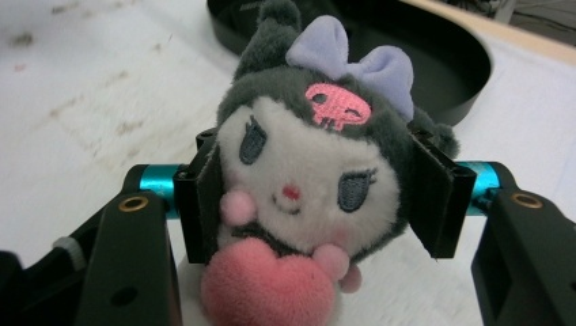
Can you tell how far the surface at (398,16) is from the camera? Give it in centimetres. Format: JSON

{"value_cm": 31.2}

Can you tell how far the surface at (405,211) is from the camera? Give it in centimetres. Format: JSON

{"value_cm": 9.3}

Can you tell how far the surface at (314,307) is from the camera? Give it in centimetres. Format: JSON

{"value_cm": 7.4}

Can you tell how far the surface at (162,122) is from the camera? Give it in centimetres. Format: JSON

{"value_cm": 25.1}

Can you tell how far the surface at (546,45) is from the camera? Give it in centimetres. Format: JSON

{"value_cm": 33.3}

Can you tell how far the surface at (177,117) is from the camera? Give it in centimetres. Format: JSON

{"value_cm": 25.5}

